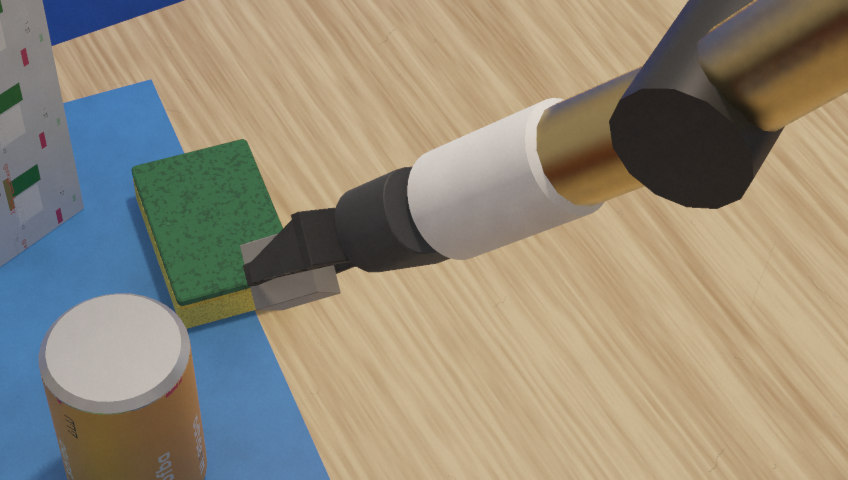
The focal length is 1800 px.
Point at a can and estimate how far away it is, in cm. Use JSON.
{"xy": [123, 391], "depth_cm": 86.4}
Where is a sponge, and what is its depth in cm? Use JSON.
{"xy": [205, 226], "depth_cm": 104.2}
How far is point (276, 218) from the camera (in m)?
1.047
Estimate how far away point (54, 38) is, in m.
1.406
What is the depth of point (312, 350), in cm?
102.0
